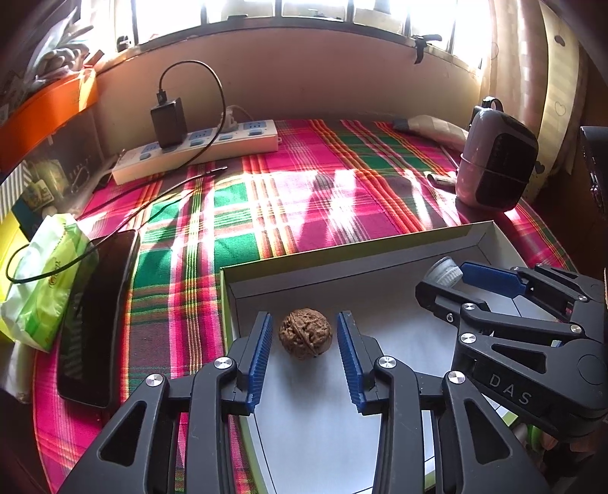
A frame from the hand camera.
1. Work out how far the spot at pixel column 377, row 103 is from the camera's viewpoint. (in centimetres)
41
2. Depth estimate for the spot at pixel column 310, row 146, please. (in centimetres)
31
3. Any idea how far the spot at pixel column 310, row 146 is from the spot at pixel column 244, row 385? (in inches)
13
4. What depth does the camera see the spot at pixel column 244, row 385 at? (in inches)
3
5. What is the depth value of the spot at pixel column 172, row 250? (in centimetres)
18
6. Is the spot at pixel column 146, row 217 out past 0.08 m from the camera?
Yep
